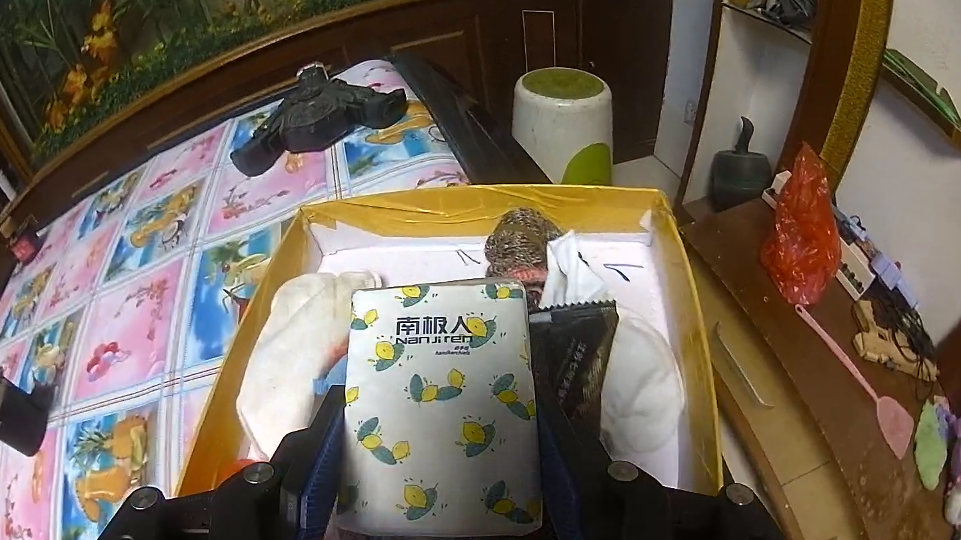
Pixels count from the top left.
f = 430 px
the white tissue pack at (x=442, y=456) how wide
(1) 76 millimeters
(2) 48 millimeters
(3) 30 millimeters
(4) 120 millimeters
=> 2
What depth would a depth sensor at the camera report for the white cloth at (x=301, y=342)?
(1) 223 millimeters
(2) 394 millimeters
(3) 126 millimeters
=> 1
